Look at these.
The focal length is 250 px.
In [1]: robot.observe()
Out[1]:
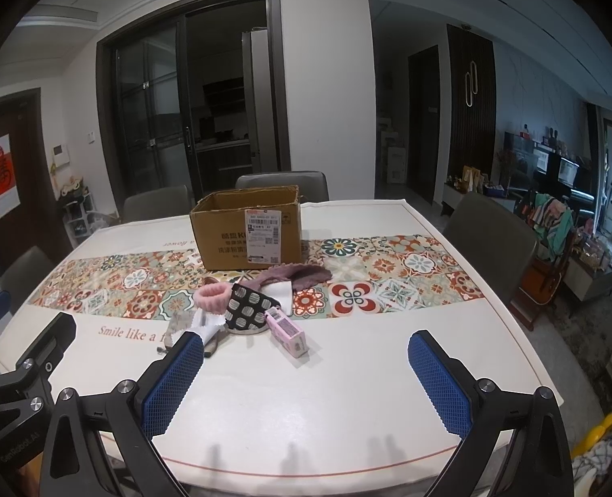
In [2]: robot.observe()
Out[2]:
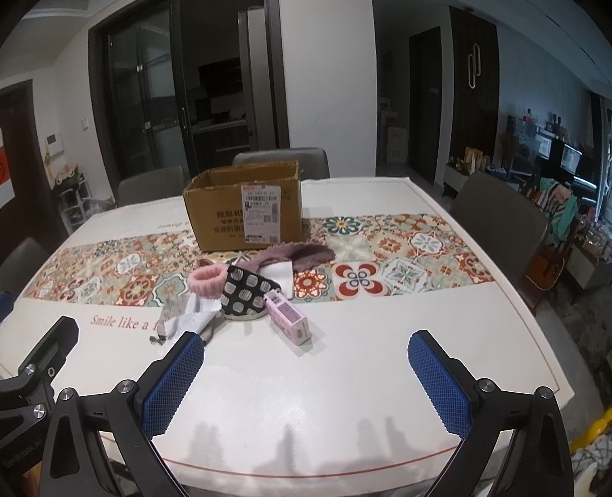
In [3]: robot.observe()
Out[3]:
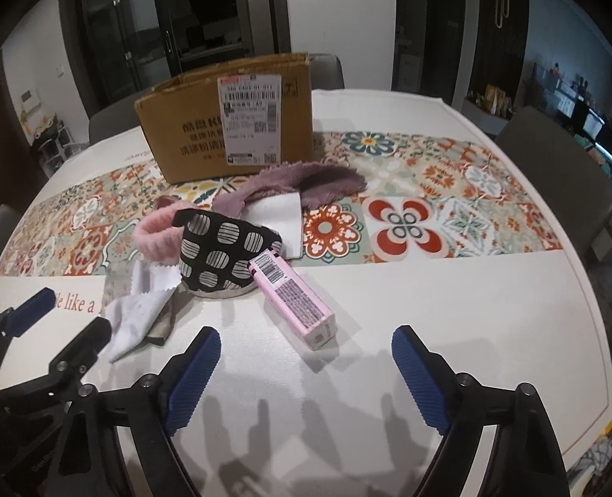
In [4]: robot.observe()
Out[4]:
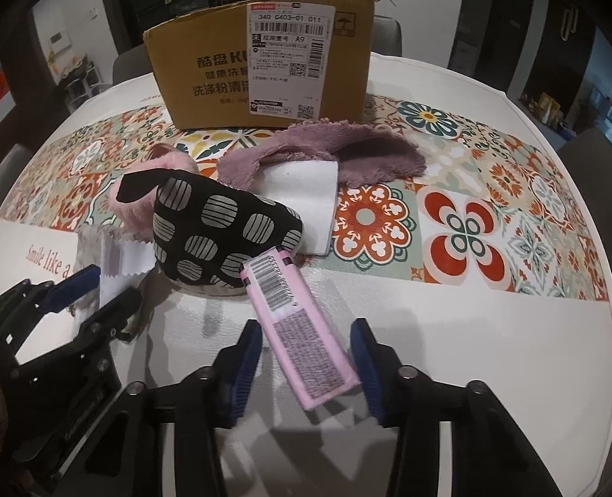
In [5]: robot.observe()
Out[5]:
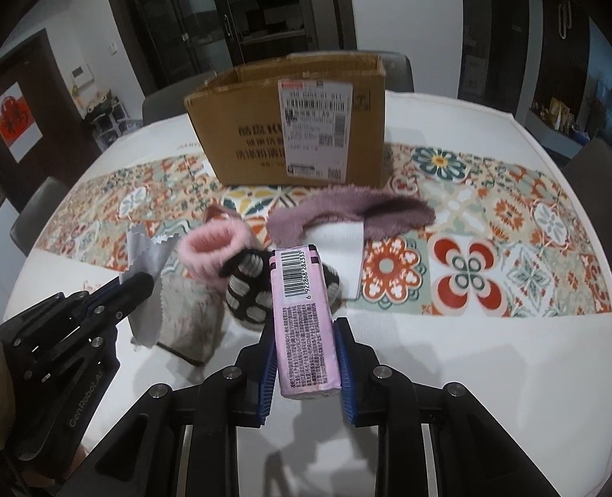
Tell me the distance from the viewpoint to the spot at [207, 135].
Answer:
28cm
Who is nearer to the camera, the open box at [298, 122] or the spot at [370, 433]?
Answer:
the spot at [370, 433]
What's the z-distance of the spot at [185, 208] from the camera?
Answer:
34cm
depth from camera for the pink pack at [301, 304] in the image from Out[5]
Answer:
10cm
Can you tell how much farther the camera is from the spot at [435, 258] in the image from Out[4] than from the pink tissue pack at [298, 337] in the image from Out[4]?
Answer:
7cm
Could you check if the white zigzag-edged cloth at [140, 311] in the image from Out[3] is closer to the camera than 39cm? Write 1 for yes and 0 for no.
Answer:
1
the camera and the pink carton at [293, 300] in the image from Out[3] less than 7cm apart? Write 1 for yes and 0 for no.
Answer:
0
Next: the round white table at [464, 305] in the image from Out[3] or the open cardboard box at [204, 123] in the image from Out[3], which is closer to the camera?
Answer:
the round white table
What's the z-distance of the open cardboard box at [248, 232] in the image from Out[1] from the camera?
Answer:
50cm
